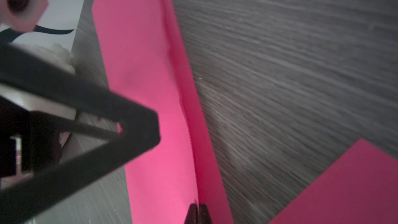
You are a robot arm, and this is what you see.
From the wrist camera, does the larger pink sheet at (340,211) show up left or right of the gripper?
Right
